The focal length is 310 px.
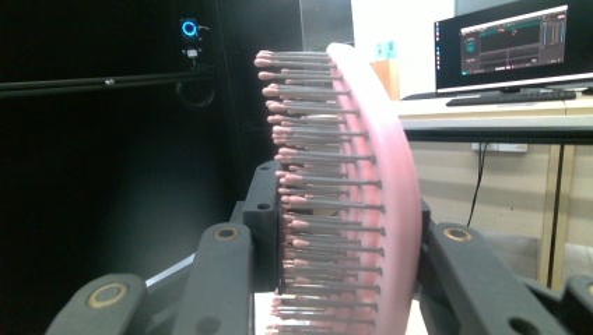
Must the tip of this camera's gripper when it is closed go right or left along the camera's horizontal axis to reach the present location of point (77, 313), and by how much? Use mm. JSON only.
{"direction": "left", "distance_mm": 45}

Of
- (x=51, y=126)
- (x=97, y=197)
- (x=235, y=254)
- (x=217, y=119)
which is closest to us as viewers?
(x=235, y=254)

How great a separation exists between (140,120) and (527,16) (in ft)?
5.317

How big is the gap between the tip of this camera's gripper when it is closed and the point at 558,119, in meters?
0.991

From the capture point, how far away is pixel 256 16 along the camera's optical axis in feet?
4.135

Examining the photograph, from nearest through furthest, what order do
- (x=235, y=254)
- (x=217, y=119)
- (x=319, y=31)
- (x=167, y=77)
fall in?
(x=235, y=254), (x=167, y=77), (x=217, y=119), (x=319, y=31)

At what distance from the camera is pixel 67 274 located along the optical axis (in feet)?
3.460

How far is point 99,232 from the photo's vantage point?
3.723 feet

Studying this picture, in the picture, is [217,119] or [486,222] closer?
[486,222]

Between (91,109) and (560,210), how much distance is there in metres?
1.690

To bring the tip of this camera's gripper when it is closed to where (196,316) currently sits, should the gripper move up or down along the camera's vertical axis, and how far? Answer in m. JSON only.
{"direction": "down", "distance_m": 0.018}

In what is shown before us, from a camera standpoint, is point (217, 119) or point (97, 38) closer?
point (97, 38)

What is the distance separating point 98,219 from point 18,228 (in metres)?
0.227

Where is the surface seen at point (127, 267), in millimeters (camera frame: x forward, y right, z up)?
(1226, -682, -410)

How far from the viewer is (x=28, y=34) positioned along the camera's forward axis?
929mm

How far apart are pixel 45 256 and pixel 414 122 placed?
1353 millimetres

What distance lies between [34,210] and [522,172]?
1659 mm

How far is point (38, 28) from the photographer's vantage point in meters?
0.947

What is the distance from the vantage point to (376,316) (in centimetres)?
7.1

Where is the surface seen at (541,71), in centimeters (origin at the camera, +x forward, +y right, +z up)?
(123.7, 100.9, 38.9)

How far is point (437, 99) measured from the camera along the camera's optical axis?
158.9 cm

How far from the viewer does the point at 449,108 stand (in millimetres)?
1270

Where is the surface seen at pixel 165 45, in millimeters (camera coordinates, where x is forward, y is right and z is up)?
(1278, -551, 514)

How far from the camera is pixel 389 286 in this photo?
0.223 ft

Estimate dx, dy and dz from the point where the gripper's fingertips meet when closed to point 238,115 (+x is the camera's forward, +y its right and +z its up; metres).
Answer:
(1.280, -0.272, 0.242)

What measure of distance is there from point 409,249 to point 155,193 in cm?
139.0
